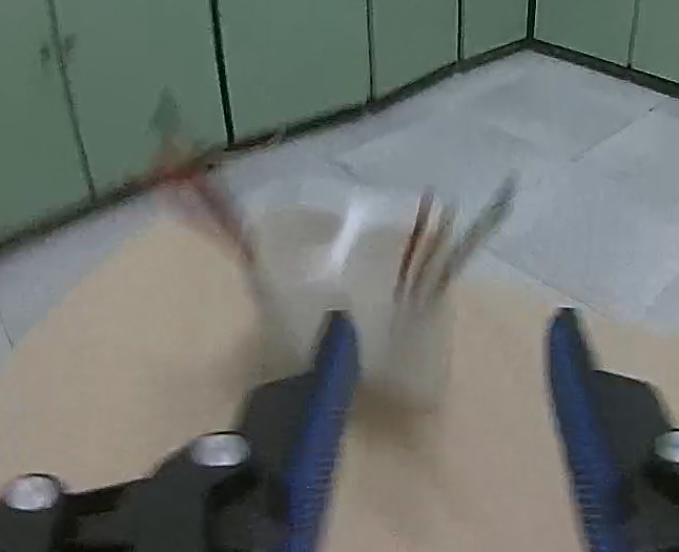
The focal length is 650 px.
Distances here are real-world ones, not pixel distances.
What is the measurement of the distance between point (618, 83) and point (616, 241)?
1028mm

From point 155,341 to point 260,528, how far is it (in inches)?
19.47

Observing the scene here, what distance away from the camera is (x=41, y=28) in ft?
4.352

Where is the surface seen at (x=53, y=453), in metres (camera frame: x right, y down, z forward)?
(-0.223, 0.143, 0.453)

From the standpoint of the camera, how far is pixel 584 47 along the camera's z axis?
2.250 m

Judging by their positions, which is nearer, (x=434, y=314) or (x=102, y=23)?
(x=434, y=314)

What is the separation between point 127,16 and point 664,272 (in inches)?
55.66

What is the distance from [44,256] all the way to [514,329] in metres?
1.349

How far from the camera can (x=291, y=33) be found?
1742mm

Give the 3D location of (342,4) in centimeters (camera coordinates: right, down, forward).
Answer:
(-0.8, -78.9, 178.1)

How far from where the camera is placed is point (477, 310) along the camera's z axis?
0.547 meters

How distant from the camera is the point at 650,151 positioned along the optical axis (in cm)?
173.9

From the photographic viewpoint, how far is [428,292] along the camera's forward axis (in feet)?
1.311

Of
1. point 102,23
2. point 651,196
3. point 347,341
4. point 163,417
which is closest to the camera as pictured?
point 347,341

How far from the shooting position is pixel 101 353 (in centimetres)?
53.6

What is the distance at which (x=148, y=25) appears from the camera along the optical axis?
1492mm

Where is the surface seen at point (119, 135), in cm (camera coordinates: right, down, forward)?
(-58.4, -34.3, 159.5)

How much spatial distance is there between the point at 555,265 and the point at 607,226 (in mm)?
213

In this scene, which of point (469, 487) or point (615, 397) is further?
point (469, 487)

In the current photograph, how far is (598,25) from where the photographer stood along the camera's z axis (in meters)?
2.151

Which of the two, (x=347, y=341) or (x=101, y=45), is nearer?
(x=347, y=341)

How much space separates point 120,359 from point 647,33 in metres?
2.153

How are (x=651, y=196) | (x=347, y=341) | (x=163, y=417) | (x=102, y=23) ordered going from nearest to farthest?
1. (x=347, y=341)
2. (x=163, y=417)
3. (x=102, y=23)
4. (x=651, y=196)
